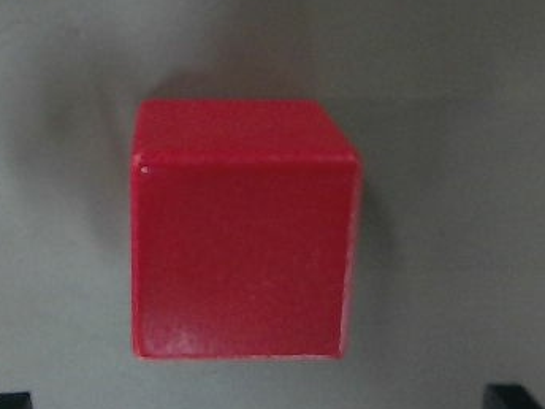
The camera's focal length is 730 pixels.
How wide is the red block, so I know how far to open the claw (mm)? Format: JSON
Answer:
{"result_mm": 47}
